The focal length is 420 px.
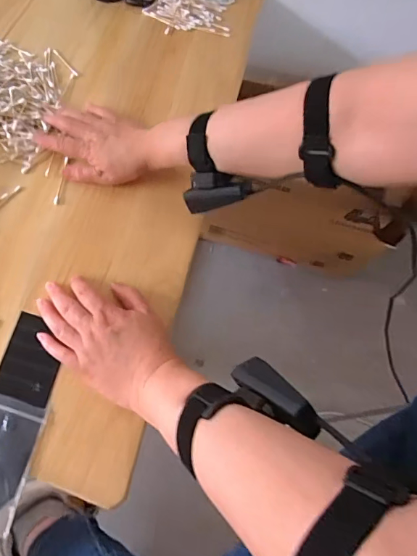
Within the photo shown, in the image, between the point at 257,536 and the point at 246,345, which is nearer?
the point at 257,536

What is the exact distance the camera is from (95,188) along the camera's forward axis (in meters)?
0.510

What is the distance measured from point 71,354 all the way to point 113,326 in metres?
0.053

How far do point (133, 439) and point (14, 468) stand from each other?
0.359ft

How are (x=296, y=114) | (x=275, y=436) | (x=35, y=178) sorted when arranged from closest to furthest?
(x=275, y=436), (x=296, y=114), (x=35, y=178)

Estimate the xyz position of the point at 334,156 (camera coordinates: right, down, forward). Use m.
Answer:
(0.102, -0.108, 0.380)

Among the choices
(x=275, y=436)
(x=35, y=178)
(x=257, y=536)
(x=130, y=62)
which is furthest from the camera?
(x=130, y=62)

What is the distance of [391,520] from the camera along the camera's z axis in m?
0.244

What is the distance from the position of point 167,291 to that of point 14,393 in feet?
0.619

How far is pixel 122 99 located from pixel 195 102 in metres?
0.108

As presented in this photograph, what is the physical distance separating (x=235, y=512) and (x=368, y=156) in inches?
10.67

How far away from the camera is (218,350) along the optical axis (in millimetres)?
1036

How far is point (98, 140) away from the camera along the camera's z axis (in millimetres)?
489

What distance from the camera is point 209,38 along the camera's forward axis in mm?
646

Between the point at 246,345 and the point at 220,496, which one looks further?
the point at 246,345

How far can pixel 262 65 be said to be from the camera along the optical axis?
2.936 ft

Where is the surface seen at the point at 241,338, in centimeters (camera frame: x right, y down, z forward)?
(5.8, 12.5, 105.5)

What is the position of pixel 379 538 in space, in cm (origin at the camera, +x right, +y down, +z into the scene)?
(7.0, 11.2, 23.6)

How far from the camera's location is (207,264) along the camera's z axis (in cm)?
108.7

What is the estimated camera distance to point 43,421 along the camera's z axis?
1.336ft

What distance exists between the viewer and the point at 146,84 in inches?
23.33

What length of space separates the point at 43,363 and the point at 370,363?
2.583ft
